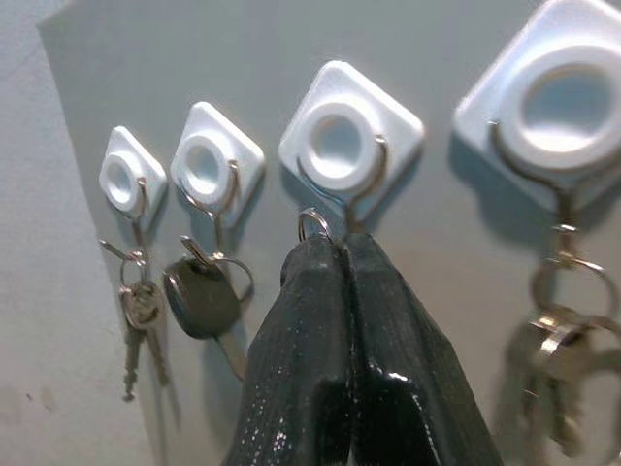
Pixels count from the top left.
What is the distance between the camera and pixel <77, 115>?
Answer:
Somewhere near 21.6 cm.
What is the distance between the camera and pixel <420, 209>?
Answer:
Somewhere near 12.3 cm.
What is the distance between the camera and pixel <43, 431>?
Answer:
Somewhere near 38.7 cm.
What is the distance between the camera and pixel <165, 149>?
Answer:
Somewhere near 17.8 cm.
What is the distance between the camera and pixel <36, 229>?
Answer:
Somewhere near 29.4 cm.
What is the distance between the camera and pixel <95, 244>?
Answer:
Somewhere near 24.5 cm.
